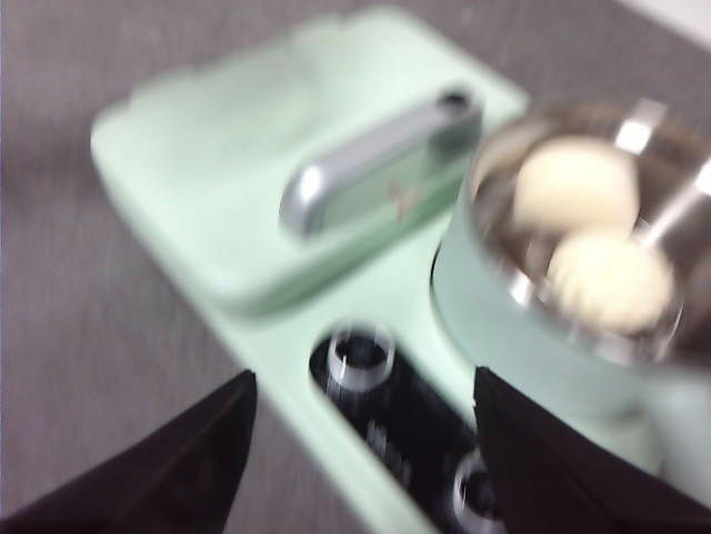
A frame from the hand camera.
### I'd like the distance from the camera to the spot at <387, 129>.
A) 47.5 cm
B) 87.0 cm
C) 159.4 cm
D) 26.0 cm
D)

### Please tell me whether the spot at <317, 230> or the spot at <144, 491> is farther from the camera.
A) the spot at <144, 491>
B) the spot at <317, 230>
B)

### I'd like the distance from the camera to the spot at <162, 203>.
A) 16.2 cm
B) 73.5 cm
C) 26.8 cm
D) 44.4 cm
C)

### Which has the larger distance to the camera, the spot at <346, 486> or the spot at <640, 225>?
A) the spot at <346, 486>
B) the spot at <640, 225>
B)

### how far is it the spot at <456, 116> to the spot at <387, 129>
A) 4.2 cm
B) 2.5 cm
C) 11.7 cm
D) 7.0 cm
A)

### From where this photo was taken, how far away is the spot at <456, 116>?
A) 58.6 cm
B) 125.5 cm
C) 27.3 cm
C)

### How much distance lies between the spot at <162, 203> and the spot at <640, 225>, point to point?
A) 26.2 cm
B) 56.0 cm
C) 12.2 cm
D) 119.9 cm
A)

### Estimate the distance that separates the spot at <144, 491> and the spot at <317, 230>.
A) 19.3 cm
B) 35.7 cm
A)

